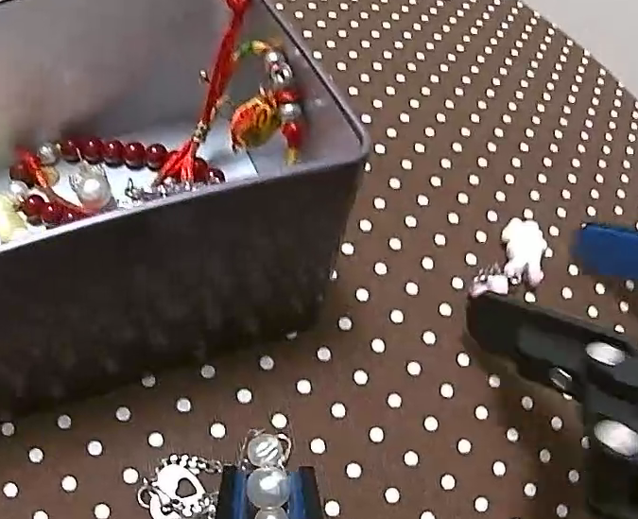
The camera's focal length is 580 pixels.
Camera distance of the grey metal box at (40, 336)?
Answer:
11.1cm
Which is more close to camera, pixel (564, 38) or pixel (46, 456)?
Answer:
Pixel (46, 456)
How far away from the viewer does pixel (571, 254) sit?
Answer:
20.3cm
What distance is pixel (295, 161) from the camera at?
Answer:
15.0cm
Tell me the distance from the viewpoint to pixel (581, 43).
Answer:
86.8cm
